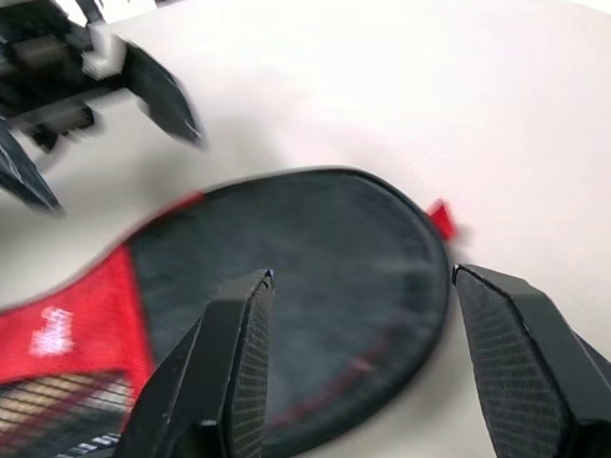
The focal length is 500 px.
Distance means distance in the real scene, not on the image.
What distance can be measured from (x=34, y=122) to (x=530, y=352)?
0.261 m

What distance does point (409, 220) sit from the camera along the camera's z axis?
10.57 inches

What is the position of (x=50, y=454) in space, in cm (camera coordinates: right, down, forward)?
(-10.1, 9.0, 19.2)

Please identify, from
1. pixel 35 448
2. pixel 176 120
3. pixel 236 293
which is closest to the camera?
pixel 236 293

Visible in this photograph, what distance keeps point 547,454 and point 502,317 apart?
0.022 metres

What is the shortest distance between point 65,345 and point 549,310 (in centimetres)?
22.1

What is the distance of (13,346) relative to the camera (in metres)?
0.232

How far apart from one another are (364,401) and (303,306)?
0.062 metres

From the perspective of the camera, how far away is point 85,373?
219 millimetres

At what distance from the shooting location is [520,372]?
0.231 feet

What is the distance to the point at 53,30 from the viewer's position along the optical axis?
9.42 inches

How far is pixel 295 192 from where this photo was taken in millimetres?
299

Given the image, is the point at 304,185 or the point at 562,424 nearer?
the point at 562,424

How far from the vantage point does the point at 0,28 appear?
0.226 m

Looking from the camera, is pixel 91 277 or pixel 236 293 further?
pixel 91 277

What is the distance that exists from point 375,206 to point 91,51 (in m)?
0.170

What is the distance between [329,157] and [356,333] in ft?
0.504

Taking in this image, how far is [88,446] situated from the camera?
0.193m

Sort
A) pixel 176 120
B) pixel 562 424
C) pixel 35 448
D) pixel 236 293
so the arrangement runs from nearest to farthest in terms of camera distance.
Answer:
pixel 562 424
pixel 236 293
pixel 35 448
pixel 176 120

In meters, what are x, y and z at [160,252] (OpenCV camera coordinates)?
(-0.082, 0.014, 0.278)

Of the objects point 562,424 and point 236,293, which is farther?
point 236,293

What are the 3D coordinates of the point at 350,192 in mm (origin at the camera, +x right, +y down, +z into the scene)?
(27, -21, 291)

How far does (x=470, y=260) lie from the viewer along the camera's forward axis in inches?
10.24
